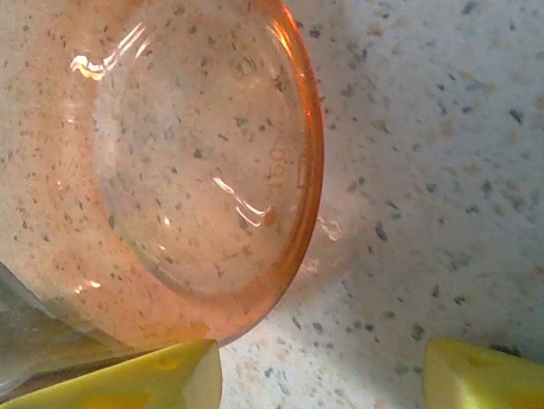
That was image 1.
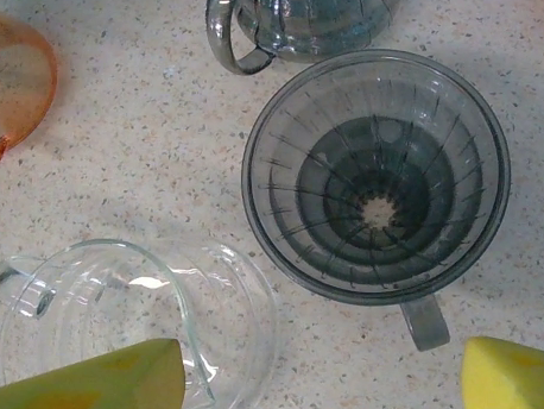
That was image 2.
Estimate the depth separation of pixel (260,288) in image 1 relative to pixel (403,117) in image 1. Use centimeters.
3 cm
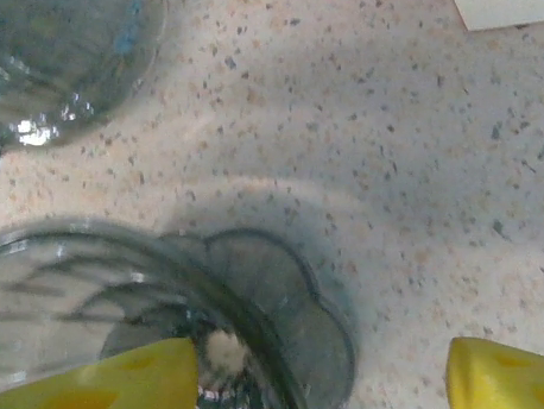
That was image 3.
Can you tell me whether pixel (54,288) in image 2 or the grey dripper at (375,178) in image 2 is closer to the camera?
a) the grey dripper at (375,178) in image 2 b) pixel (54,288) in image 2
a
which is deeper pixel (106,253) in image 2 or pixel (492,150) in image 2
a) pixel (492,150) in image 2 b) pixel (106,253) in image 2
b
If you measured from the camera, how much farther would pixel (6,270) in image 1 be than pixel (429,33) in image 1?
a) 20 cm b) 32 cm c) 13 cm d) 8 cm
c
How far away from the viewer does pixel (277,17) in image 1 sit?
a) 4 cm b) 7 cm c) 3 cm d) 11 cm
d
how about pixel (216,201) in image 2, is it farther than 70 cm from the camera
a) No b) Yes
a
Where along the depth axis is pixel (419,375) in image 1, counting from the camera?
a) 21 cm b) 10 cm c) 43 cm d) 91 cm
b
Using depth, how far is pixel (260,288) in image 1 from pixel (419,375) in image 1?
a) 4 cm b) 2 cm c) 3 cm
a
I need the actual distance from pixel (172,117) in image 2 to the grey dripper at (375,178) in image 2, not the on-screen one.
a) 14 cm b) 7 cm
a
